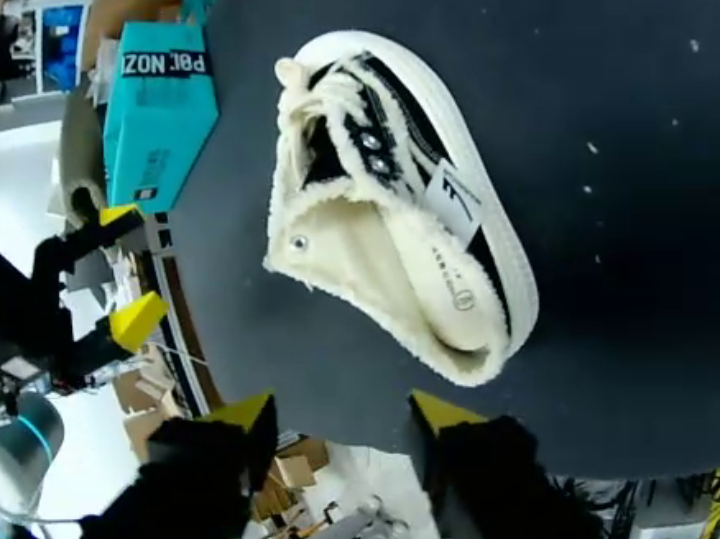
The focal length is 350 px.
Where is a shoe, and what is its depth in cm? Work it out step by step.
Position in the image: (396, 239)
Endpoints: (270, 270), (486, 172)
Apparent size = √((486 - 270)² + (270 - 172)²) = 237 px
Actual size ≈ 14.2 cm
Distance = focal length · actual size / apparent size = 350 · 14.2 / 237 = 21.0 cm
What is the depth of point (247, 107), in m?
0.395
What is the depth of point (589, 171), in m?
0.147
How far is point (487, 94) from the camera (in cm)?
18.2
